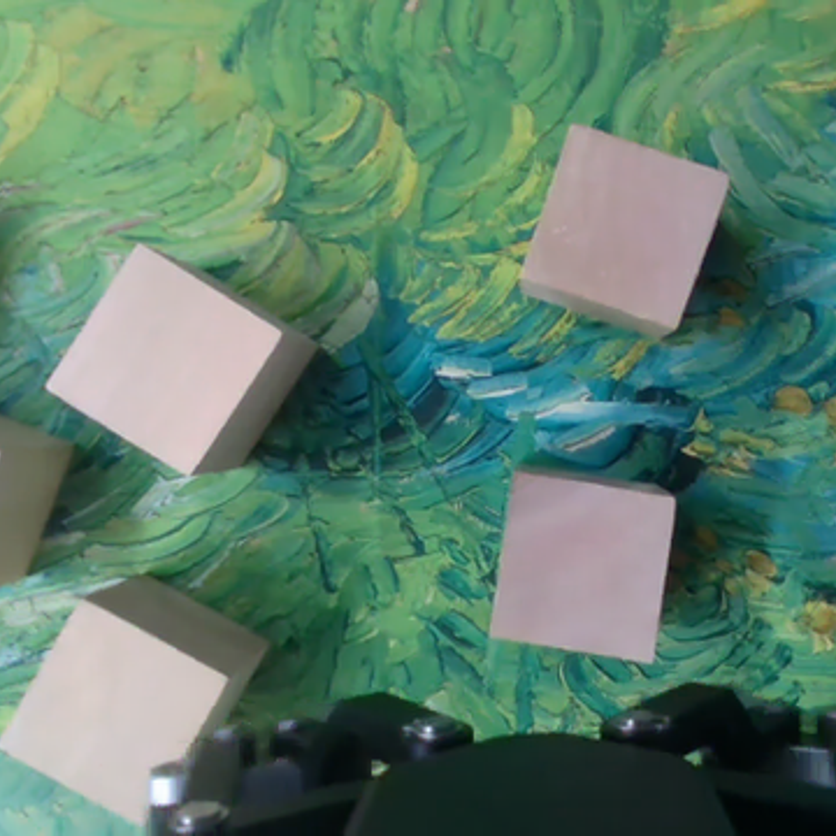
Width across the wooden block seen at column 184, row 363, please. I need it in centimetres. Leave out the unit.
7.3
